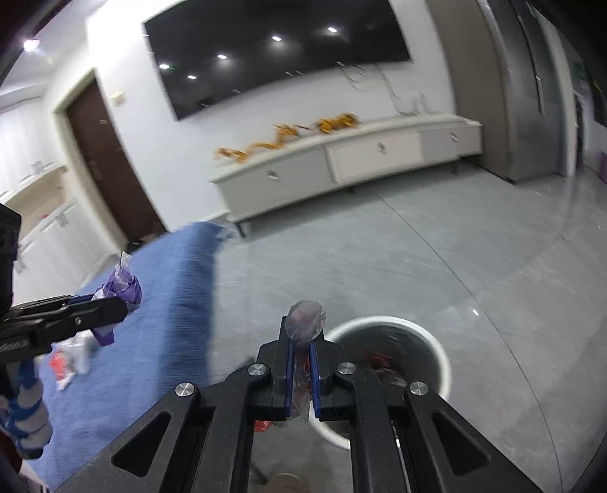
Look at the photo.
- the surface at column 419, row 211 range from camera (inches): 43
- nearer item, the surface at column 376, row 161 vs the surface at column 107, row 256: surface at column 376, row 161
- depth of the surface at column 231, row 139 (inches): 50
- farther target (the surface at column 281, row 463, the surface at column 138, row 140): surface at column 138, row 140
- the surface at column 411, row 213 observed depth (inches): 43
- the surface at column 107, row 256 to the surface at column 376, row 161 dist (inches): 108
